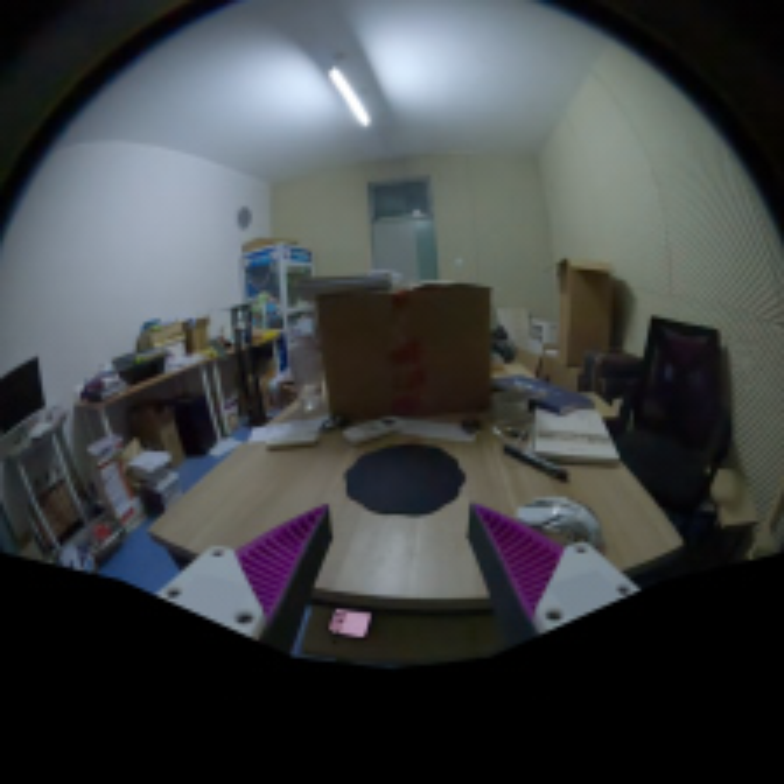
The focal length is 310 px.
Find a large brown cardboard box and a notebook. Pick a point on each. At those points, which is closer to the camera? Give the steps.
Large brown cardboard box: at (421, 348), depth ≈ 71.6 cm
Notebook: at (579, 435), depth ≈ 52.9 cm
Compare the depths: 52.9 < 71.6
Closer: notebook
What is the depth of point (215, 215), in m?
2.715
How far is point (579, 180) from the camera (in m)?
1.966
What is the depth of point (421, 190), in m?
3.467
